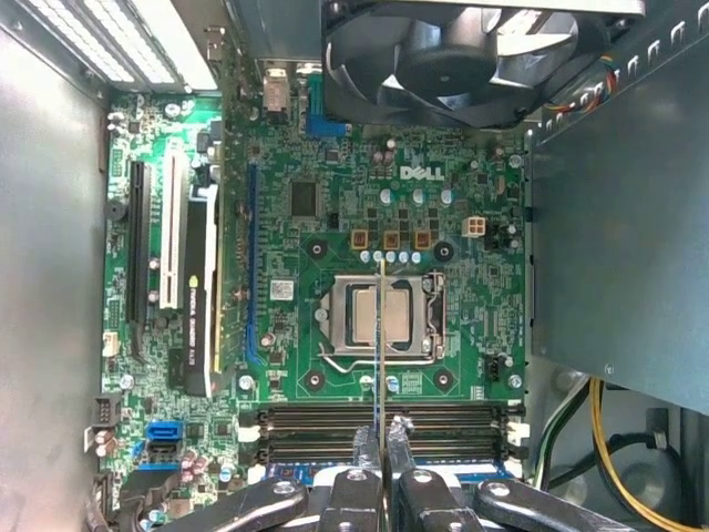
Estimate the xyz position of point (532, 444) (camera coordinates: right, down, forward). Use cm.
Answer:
(10.9, 10.5, 26.6)

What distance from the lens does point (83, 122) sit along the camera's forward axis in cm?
23.1

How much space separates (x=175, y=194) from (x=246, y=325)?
0.265ft

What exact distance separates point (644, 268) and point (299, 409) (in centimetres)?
18.1

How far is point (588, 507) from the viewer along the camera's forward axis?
0.272m

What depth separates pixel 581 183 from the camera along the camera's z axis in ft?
0.728

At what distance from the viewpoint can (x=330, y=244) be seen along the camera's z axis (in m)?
0.256

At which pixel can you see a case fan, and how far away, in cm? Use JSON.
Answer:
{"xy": [465, 55], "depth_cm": 15.0}

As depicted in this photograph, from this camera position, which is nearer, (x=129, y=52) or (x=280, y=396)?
(x=129, y=52)

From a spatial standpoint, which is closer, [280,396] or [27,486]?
[27,486]

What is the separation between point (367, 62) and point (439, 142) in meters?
0.102

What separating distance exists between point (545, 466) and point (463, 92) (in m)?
0.216

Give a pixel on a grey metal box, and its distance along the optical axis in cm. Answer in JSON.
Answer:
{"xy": [620, 222], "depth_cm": 19.0}

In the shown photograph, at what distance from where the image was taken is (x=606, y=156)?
201 mm

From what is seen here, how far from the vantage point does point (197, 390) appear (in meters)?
0.183

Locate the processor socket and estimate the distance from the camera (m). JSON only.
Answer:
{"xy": [356, 316], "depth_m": 0.250}

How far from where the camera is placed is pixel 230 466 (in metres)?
0.248

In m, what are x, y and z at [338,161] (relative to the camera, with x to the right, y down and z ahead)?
(-0.009, -0.065, 0.258)

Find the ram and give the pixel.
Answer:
(380, 333)

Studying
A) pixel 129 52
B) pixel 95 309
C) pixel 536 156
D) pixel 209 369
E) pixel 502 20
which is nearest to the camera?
pixel 502 20

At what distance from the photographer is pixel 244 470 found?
248 millimetres
